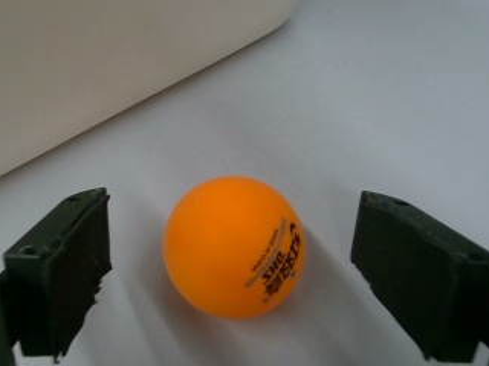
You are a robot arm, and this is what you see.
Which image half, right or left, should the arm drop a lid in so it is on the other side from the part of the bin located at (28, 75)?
right
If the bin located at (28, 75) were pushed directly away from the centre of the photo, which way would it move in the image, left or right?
left
